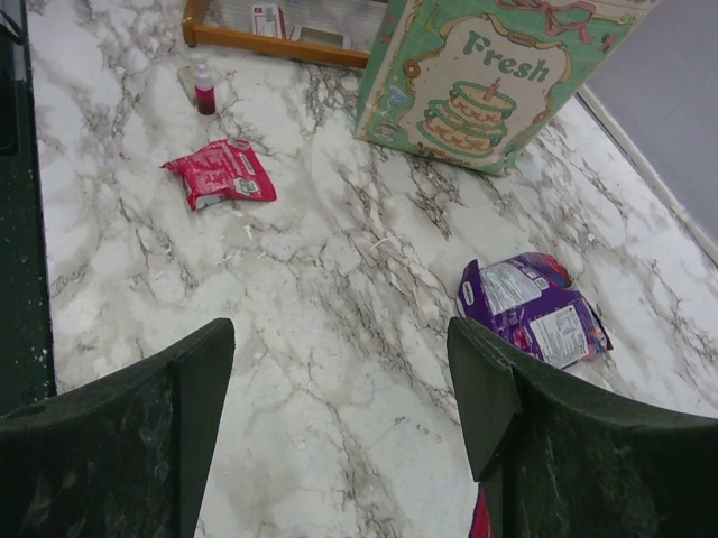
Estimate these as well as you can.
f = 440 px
How far are the tips of the gripper jaws from the red packet at 226,168?
Approximately 348 millimeters.

Determine if the end effector, advanced 100 millimeters along its pointing direction, would still be short of the small purple packet at 524,297. Reply YES or NO.
YES.

In order to align with the small purple packet at 524,297, should the arm translate left or right?
Right.

